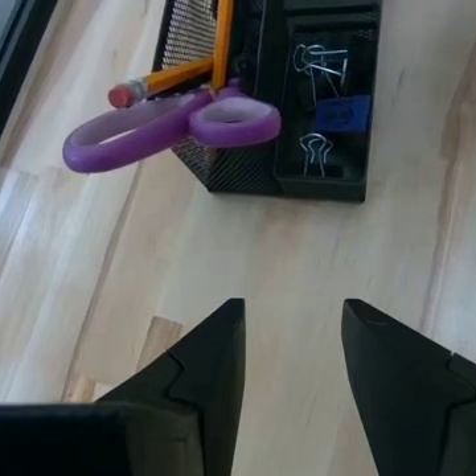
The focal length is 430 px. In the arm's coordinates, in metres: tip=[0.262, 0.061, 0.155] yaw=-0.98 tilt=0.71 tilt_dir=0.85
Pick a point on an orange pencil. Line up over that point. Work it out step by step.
Orange pencil: pixel (177, 77)
Where the gripper would land: (331, 355)
Error right in the image: about -0.063 m
Error up in the image: about 0.129 m
Image right, in the arm's axes = (cos(yaw), sin(yaw)) = (cos(-0.98), sin(-0.98)) = (0.557, -0.830)
Image up, in the arm's axes = (-sin(yaw), cos(yaw)) = (0.830, 0.557)
Move = error right * image right + error up * image up = -0.063 * (0.557, -0.830) + 0.129 * (0.830, 0.557) = (0.072, 0.124) m
New position = tip + move = (0.262, 0.061) + (0.072, 0.124) = (0.334, 0.185) m
Distance to move = sqrt(0.072^2 + 0.124^2) = 0.143 m
Already lined up (within 0.02 m)? 0.143 >= 0.02, so no
